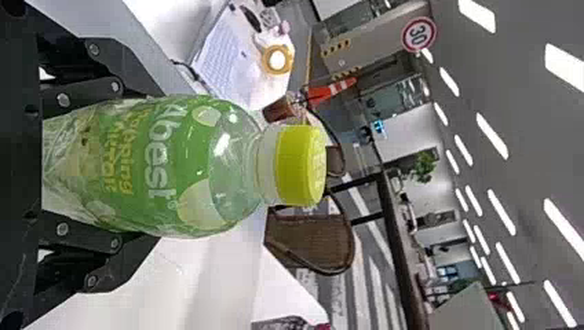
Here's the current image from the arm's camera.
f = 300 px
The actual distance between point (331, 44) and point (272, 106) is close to 723 cm.
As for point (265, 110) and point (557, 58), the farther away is point (557, 58).
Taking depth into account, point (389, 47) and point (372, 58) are 46 cm apart.
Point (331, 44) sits 756 cm from the camera.
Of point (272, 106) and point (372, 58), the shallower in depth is point (272, 106).
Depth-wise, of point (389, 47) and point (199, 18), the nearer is point (199, 18).
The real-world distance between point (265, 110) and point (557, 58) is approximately 345 cm.
